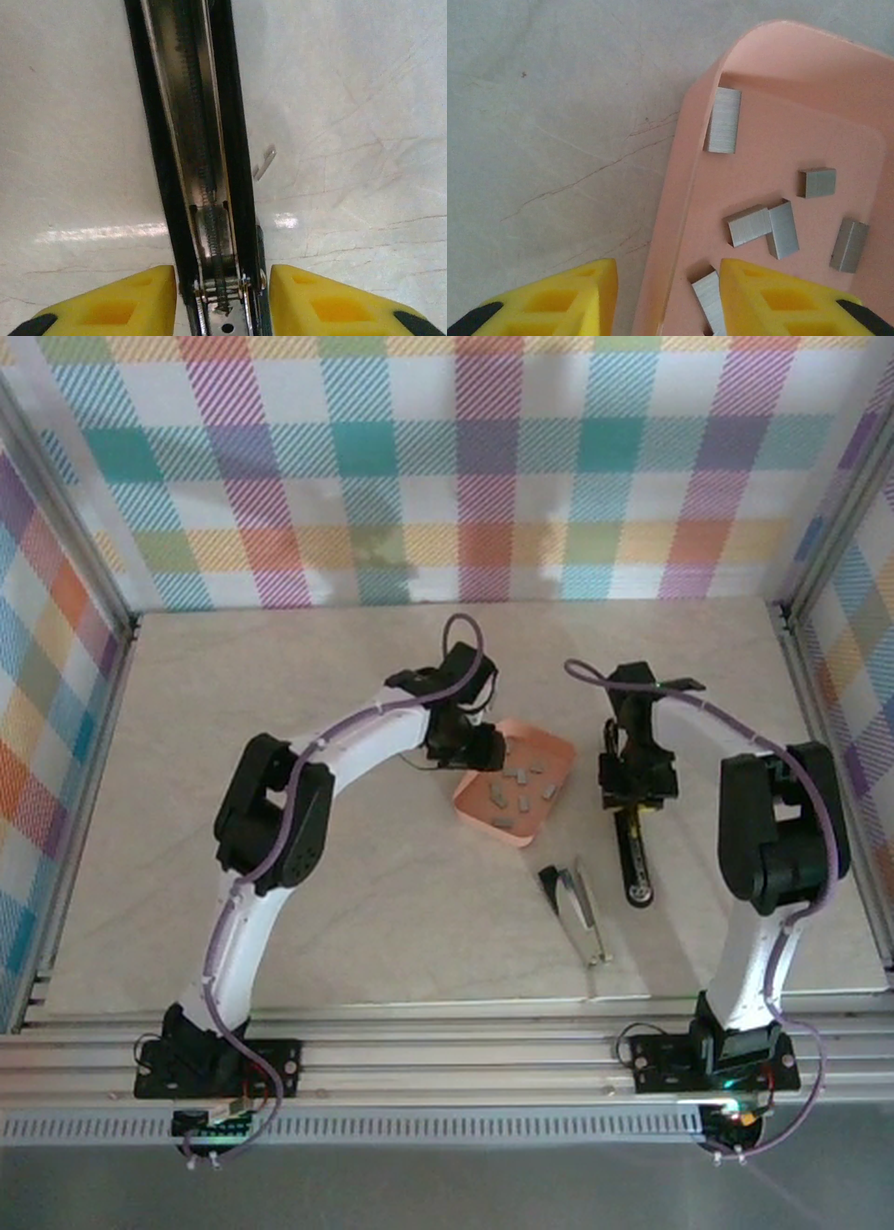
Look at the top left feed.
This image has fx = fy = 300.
The Euclidean distance from the gripper fingertips to the stapler seen at (197, 135) is 5 cm.
